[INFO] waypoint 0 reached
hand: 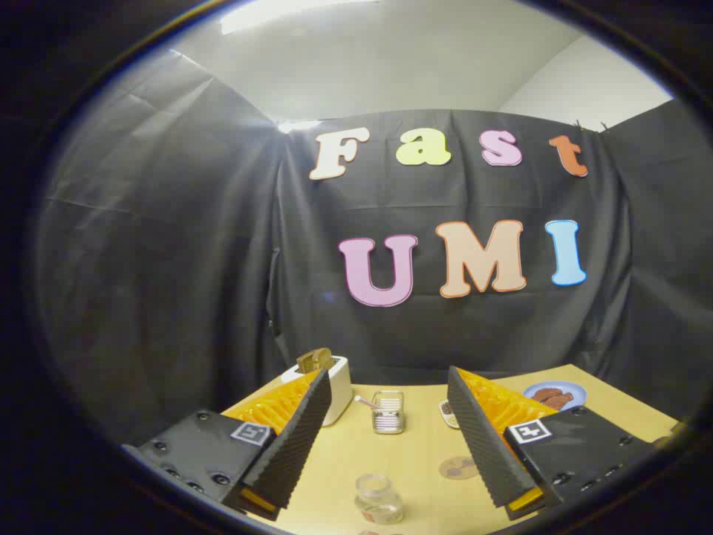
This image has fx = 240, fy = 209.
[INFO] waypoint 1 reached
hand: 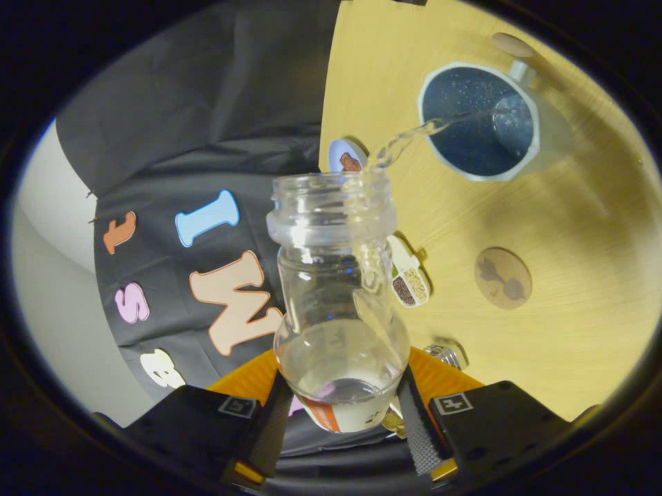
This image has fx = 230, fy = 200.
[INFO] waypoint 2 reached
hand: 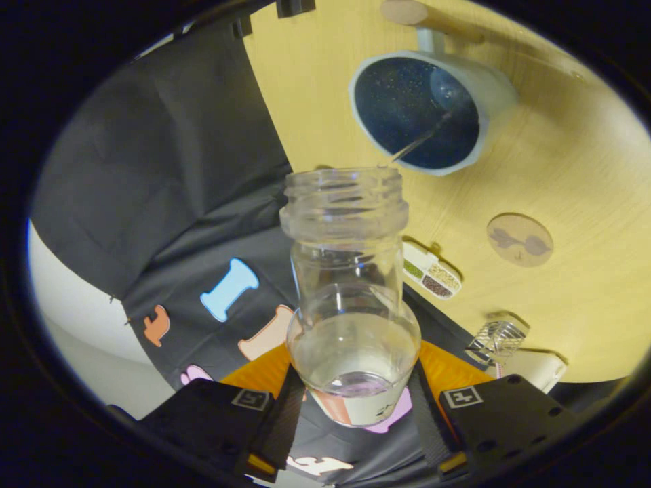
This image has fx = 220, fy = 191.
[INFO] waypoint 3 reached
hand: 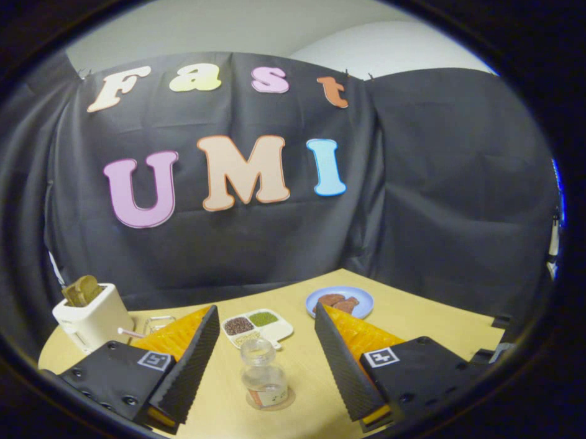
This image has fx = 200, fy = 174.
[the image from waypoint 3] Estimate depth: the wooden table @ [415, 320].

Roughly 0.438 m.

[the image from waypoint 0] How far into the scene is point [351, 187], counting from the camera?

0.985 m or so.

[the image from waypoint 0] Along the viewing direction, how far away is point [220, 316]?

Around 0.784 m.

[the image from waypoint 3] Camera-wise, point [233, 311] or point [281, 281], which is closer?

It looks like point [233, 311] is nearer.

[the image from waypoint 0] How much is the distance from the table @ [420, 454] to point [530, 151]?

Estimated: 1.442 m.

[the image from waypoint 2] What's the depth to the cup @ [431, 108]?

About 0.167 m from the camera.

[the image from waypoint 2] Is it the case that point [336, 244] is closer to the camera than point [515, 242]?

Yes.

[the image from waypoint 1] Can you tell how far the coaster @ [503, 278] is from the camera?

0.245 m or so.

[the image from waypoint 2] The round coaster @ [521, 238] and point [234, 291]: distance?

approx 0.961 m

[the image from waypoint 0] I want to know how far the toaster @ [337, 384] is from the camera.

The depth is 0.540 m.

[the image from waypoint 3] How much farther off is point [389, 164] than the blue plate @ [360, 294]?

By about 0.496 m.

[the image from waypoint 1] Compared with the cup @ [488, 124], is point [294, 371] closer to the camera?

Yes.

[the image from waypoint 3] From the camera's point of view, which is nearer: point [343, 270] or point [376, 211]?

Point [343, 270] is nearer the lens.

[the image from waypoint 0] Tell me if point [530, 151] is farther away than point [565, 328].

Yes.

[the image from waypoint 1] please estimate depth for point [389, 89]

The camera is 0.298 m from point [389, 89].

